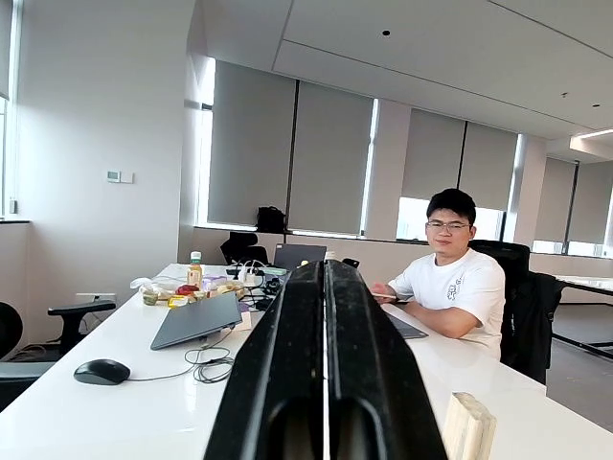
how far away is pixel [488, 335] from the camera in this shot
Tell me briefly. Looks like 107.7cm.
How much distance lies between pixel [73, 425] and pixel [488, 335], point to point? Tell me briefly. Approximately 119.3cm.
Distance from camera to pixel [471, 265]: does it exceed 200cm? (Y/N) N
Depth reading at pixel [496, 310]? Tell me briefly. Roughly 108.7cm from the viewpoint.
Is distance camera to pixel [210, 283] smaller than 70cm? (Y/N) N
Out of pixel [285, 299] and pixel [492, 365], which is closer in? Tell me briefly. That's pixel [285, 299].
What's the depth to pixel [73, 425]? Tell me briefly. 47.3cm from the camera.
